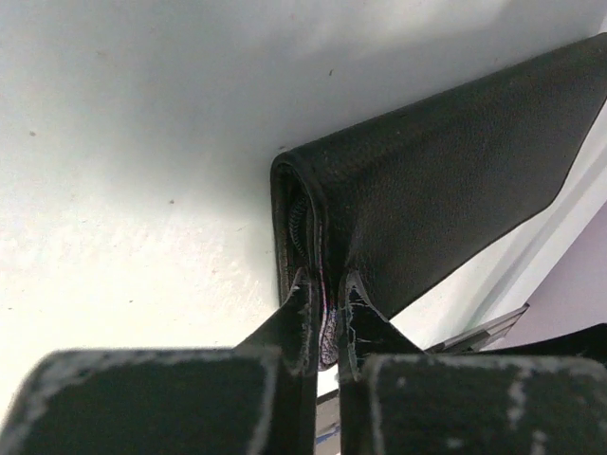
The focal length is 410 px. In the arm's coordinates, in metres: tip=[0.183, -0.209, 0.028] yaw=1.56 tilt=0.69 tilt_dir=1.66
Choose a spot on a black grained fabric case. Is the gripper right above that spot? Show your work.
Black grained fabric case: at (398, 194)
Spot straight below the gripper: (295, 244)
Gap right in the image ≈ 0.038 m
Gap up in the image ≈ 0.016 m
Image right, in the arm's axes = (cos(yaw), sin(yaw)) = (cos(1.56), sin(1.56)) = (0.011, 1.000)
Image up, in the arm's axes = (-sin(yaw), cos(yaw)) = (-1.000, 0.011)
Move = gap right · image right + gap up · image up = 0.038 · (0.011, 1.000) + 0.016 · (-1.000, 0.011) = (-0.016, 0.038) m
New position = tip + move = (0.183, -0.209) + (-0.016, 0.038) = (0.167, -0.171) m
Distance to move = √((-0.016)² + 0.038²) = 0.041 m
Lined up (within 0.02 m)? 0.041 ≥ 0.02, so no
